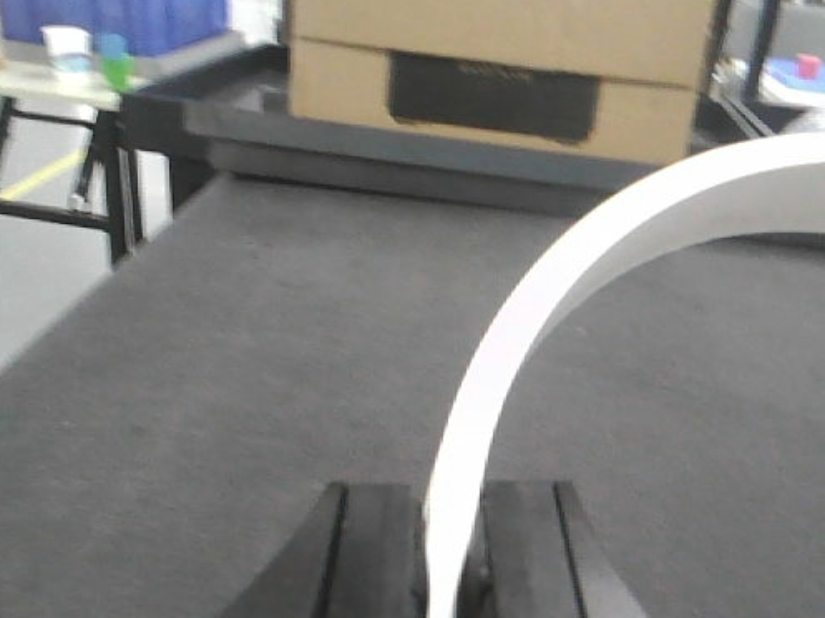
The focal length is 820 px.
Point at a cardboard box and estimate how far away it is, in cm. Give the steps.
Pixel: (528, 44)
Edges: (294, 14), (703, 63)
Size in pixels = √((703 - 294)² + (63 - 14)²) = 412 px
True size ≈ 44.6 cm
Distance from the camera = focal length · true size / size in pixels = 820 · 44.6 / 412 = 88.8 cm
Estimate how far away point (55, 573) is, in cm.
41.7
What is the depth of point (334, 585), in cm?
8.8
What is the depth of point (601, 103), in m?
0.912
